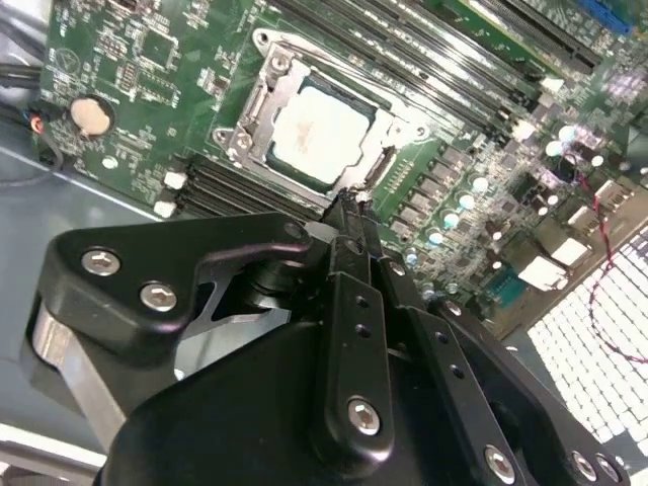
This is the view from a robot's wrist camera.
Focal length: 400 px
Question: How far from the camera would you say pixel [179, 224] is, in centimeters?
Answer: approximately 8.9 centimeters

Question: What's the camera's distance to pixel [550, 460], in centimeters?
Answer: approximately 7.9 centimeters

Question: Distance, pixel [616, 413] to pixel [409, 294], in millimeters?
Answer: approximately 139 millimeters

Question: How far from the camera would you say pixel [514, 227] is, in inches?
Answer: approximately 9.7 inches

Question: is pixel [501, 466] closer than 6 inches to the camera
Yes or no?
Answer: yes

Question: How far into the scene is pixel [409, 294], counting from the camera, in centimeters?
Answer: approximately 11.4 centimeters

